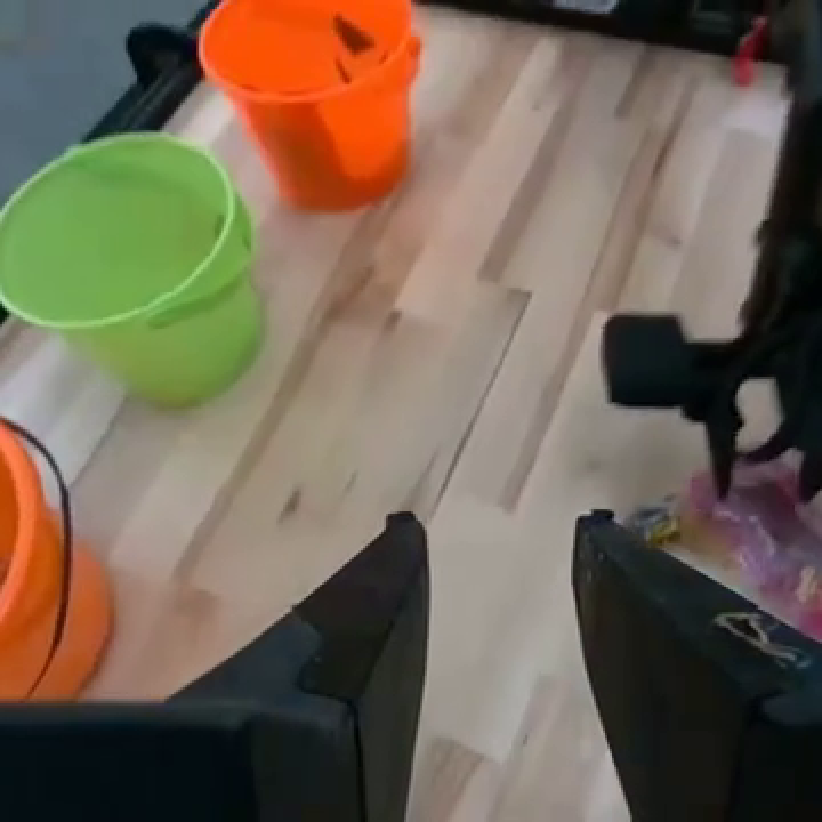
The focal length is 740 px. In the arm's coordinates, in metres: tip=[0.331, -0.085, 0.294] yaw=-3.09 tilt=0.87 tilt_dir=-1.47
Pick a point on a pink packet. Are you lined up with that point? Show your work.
Pink packet: at (795, 549)
Spot straight below the gripper: (493, 756)
Error right in the picture ≈ 0.170 m
Error up in the picture ≈ 0.100 m
Picture right, in the arm's axes = (cos(yaw), sin(yaw)) = (cos(-3.09), sin(-3.09)) = (-0.999, -0.052)
Picture up, in the arm's axes = (-sin(yaw), cos(yaw)) = (0.052, -0.999)
Move = error right × picture right + error up × picture up = 0.170 × (-0.999, -0.052) + 0.100 × (0.052, -0.999) = (-0.165, -0.109) m
New position = tip + move = (0.331, -0.085) + (-0.165, -0.109) = (0.166, -0.194) m
Length of the move = √((-0.165)² + (-0.109)²) = 0.198 m
Lined up (within 0.02 m)? 0.198 ≥ 0.02, so no
